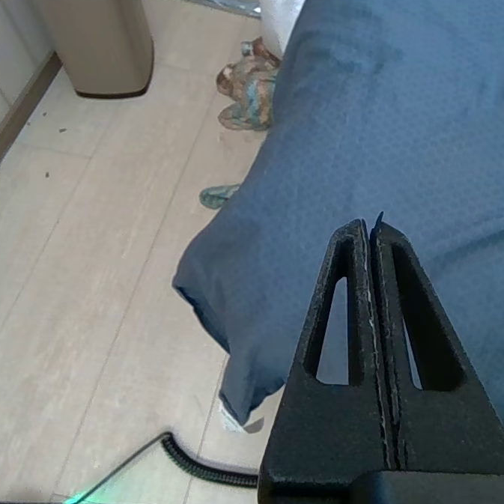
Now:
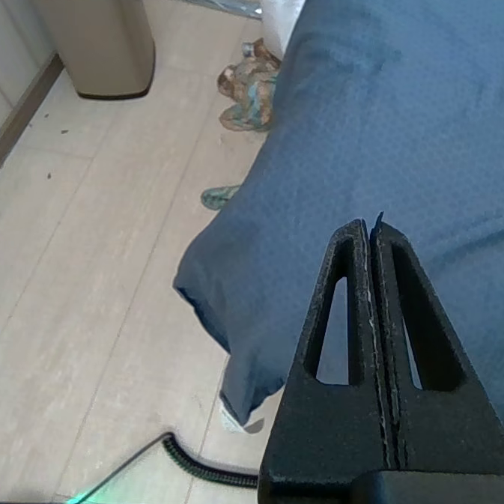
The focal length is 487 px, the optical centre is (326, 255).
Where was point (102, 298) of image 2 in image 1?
[101, 297]
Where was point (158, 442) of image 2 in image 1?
[157, 441]
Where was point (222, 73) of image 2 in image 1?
[221, 72]
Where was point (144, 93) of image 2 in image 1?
[143, 91]
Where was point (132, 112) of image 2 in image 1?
[131, 111]
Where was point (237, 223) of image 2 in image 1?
[237, 222]
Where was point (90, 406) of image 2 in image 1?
[89, 405]
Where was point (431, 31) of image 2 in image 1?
[432, 30]
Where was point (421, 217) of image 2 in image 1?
[422, 216]
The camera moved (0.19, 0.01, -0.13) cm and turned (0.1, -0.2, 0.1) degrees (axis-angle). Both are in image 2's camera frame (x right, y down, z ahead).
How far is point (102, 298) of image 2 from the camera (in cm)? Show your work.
In image 1: (101, 297)
Lens distortion: small
Corrected for the turn = (101, 297) rotated by (-0.1, 0.2, -0.1) degrees = (103, 298)
Parallax in x = 103 - 102 = 1 px, too small to triangulate
Depth ≈ 99.2 cm
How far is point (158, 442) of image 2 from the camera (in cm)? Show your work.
In image 1: (157, 441)
Lens distortion: small
Corrected for the turn = (157, 441) rotated by (-0.1, 0.2, -0.1) degrees = (159, 442)
Parallax in x = 159 - 158 = 1 px, too small to triangulate
Depth ≈ 88.9 cm
